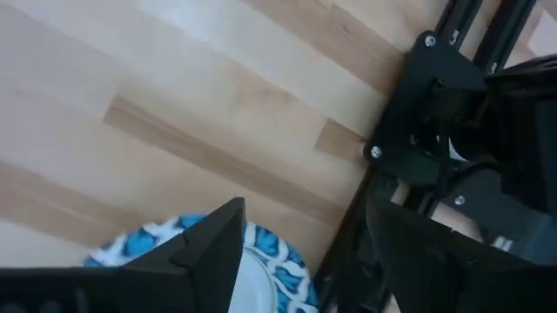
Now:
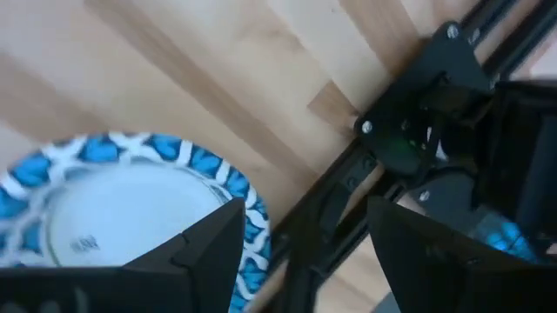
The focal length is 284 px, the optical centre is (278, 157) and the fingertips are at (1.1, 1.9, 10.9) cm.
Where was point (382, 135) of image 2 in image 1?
[394, 155]
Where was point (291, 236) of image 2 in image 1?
[334, 276]
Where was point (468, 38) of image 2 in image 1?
[449, 40]
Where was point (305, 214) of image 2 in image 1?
[342, 250]
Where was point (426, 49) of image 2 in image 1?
[411, 63]
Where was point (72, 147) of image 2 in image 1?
[116, 246]
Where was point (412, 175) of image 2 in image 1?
[435, 184]
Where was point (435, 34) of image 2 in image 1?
[415, 47]
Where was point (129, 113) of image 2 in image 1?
[156, 202]
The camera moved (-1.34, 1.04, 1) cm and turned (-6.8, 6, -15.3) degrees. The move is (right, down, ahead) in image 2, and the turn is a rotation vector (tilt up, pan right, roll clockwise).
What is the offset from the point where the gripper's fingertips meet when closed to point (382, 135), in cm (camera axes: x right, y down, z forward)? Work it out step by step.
Match in image 1: (394, 155)
Lens distortion: small
Without the rotation = (394, 155) rotated by (6.8, -6, 15.3) degrees = (362, 148)
Parallax in x = 362 − 382 = -20 px
Pixels from centre = 362 − 278 = 84 px
Depth = (focal length × move right − pixels from centre × move ahead) ÷ parallax = (284 × (-1.34) − 84 × 1) ÷ (-20) = (-380.56 − 84) ÷ (-20) = -464.56 ÷ (-20) = 23.2 cm
Right of the camera = (x − centre x) × depth ÷ focal length = (382 − 278) × 23.2 ÷ 284 = 8.5 cm
Down from the camera = (y − centre y) × depth ÷ focal length = (135 − 157) × 23.2 ÷ 284 = -1.8 cm
From the fingertips = (right, down, depth) − fingertips = (8.5, -1.8, 23.2) − (1.1, 1.9, 10.9) = (7.4, -3.7, 12.3) cm
Between the fingers? no
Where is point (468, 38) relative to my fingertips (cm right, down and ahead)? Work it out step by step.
Match in image 1: (449, 40)
Lens distortion: small
Without the rotation = (449, 40) rotated by (6.8, -6, 15.3) degrees = (446, 53)
Parallax in x = 446 − 468 = -22 px
Pixels from centre = 446 − 278 = 168 px
Depth = (focal length × move right − pixels from centre × move ahead) ÷ parallax = (284 × (-1.34) − 168 × 1) ÷ (-22) = (-380.56 − 168) ÷ (-22) = -548.56 ÷ (-22) = 24.9 cm
Right of the camera ≈ 16.9 cm
Down from the camera ≈ -10.7 cm
From the fingertips = (right, down, depth) − fingertips = (16.9, -10.7, 24.9) − (1.1, 1.9, 10.9) = (15.8, -12.6, 14.0) cm
Between the fingers? no
